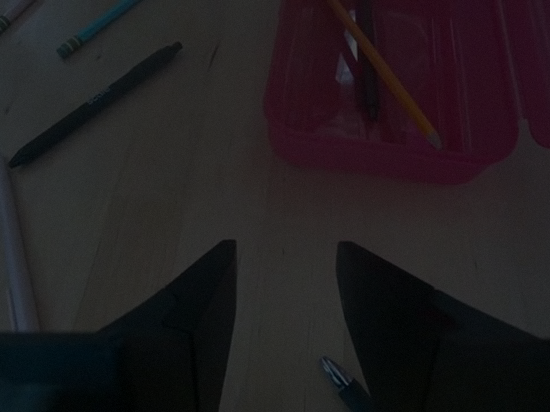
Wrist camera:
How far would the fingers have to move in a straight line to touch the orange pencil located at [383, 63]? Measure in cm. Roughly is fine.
20 cm.

